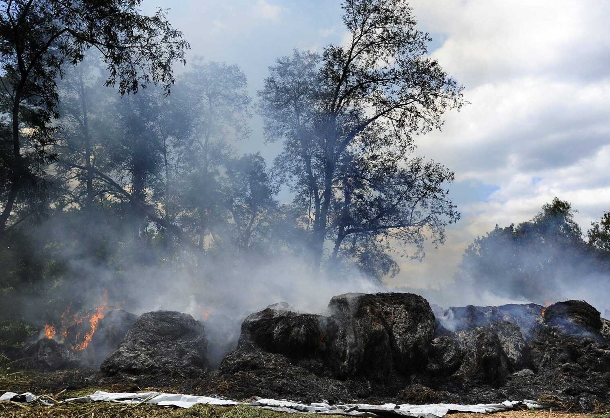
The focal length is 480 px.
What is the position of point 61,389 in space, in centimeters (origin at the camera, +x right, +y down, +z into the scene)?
(-410, 304, 806)

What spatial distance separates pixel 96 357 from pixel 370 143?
46.1 ft

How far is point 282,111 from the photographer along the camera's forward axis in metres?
22.7

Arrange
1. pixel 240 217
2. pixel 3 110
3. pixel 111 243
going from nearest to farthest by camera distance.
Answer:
pixel 3 110, pixel 111 243, pixel 240 217

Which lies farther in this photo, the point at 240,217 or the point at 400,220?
the point at 240,217

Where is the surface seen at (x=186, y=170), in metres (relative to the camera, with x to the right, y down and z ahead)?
(-6.13, -1.98, 24.68)

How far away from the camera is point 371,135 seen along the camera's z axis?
2165 centimetres

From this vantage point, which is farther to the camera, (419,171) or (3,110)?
(419,171)

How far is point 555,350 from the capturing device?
1171 cm

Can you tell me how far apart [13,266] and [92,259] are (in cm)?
294

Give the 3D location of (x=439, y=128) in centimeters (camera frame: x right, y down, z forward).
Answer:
(579, -348, 2055)

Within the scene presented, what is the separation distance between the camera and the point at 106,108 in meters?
21.8

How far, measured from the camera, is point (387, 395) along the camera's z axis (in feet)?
31.6

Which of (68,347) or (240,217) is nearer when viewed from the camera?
(68,347)

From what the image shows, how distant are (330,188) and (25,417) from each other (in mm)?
16027

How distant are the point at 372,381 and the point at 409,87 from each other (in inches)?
559

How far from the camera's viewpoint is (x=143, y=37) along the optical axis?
13.4 m

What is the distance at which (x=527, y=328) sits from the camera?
1334cm

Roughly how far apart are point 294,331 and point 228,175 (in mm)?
15944

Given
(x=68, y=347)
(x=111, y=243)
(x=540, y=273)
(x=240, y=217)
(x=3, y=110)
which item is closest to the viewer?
(x=68, y=347)

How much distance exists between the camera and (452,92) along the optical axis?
2037 cm

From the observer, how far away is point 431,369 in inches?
427

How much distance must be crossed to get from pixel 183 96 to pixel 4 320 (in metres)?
13.5
